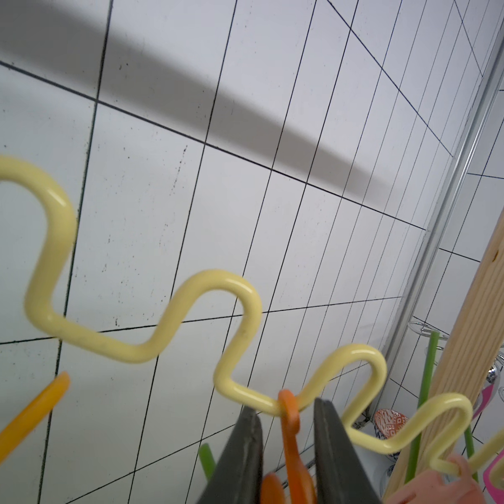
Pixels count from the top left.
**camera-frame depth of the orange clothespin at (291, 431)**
Around 8.7 cm

